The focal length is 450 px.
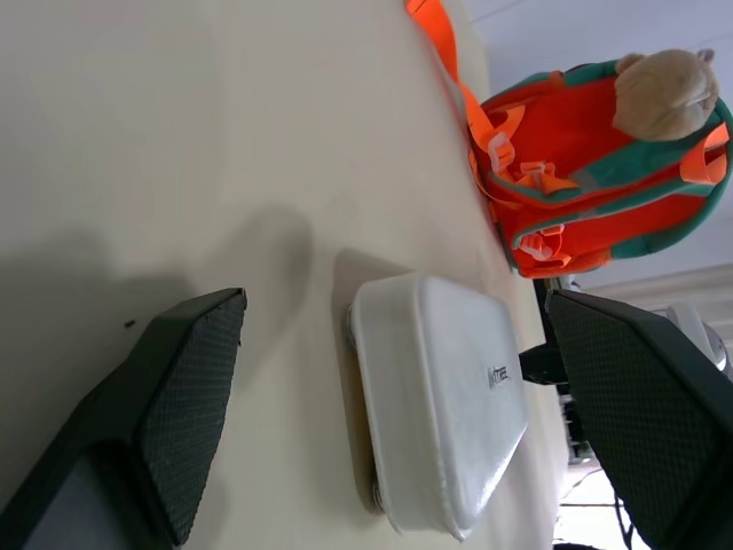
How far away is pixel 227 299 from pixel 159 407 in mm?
30

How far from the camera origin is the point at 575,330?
9.1cm

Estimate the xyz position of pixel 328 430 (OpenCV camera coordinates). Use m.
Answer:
(-0.011, 0.045, 0.131)

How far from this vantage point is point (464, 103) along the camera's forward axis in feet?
1.208

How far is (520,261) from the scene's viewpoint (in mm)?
433

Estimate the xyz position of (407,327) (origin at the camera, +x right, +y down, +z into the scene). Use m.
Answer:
(0.012, 0.015, 0.133)

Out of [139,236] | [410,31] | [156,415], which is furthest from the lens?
[410,31]

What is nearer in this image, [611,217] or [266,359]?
[266,359]

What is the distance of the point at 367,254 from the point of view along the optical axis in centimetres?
17.3

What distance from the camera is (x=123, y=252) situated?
0.086 m

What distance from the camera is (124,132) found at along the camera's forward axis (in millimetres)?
89

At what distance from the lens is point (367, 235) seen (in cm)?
17.6

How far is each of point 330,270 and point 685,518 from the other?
10.9cm

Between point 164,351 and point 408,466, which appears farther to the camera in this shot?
point 408,466

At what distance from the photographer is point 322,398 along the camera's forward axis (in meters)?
0.131

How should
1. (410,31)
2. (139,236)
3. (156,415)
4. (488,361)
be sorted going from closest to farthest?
(156,415), (139,236), (488,361), (410,31)

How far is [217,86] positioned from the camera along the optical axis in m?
0.115

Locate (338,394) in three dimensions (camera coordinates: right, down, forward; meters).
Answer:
(-0.009, 0.036, 0.139)

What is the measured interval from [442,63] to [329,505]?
1.073 ft

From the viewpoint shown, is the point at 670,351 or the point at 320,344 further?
the point at 320,344

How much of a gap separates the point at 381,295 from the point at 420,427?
0.040m
